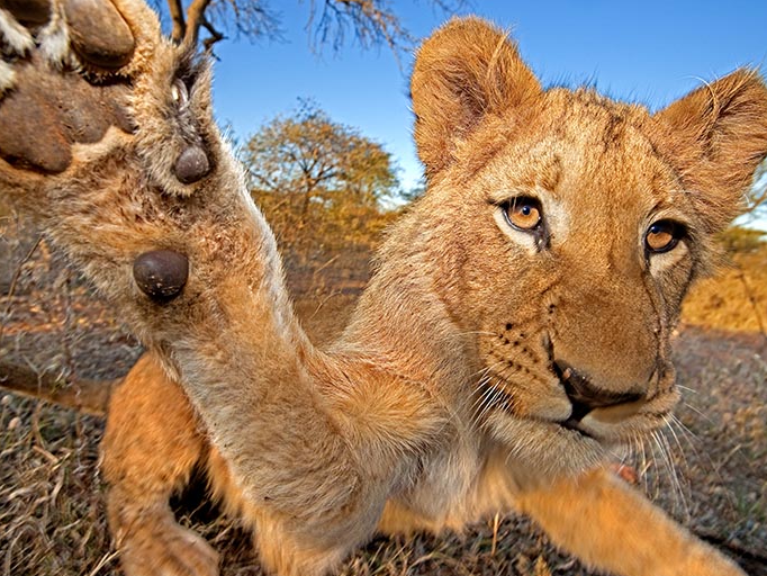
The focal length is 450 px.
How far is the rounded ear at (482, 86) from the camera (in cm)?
38.5
